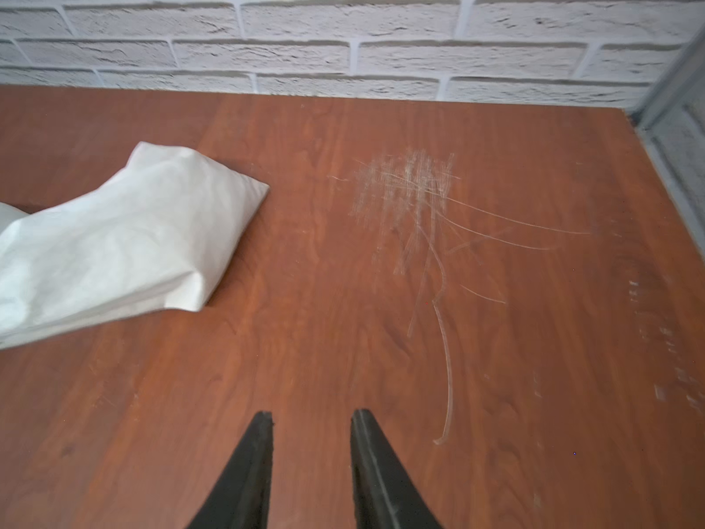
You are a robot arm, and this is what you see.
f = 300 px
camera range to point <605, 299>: 0.313 m
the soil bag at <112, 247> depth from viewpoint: 0.253 m
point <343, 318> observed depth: 0.296 m
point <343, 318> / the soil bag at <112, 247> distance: 0.230 m
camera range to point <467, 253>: 0.336 m
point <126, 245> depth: 0.254 m
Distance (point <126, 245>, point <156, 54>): 0.389 m
